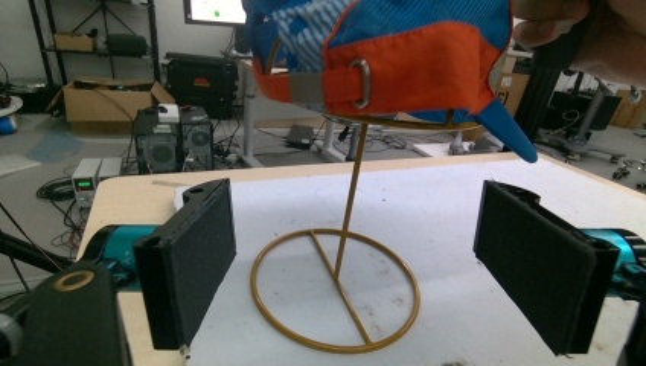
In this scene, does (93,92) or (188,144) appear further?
(93,92)

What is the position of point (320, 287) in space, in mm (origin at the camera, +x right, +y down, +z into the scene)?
(-3, 98, 311)

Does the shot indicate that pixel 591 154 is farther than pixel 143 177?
Yes

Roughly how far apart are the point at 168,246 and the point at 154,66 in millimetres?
3097

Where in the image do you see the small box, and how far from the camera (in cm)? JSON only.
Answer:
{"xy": [86, 183], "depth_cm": 143.7}

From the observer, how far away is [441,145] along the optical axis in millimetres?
2786

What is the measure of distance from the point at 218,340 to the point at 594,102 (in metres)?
3.83

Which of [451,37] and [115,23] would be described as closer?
[451,37]

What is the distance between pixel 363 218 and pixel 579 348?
0.36 meters

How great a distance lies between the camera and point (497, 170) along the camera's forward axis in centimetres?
66.3

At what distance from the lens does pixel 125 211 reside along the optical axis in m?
0.41

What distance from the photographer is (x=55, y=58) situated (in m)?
2.54

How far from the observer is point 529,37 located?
20.3 centimetres

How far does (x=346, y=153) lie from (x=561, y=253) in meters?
2.32

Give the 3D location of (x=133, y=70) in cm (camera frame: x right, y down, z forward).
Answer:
(-158.9, -93.7, 274.7)

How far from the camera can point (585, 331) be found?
68 millimetres

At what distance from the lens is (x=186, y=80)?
264.4cm

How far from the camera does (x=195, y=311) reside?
0.247ft

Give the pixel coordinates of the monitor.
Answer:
[214,11]
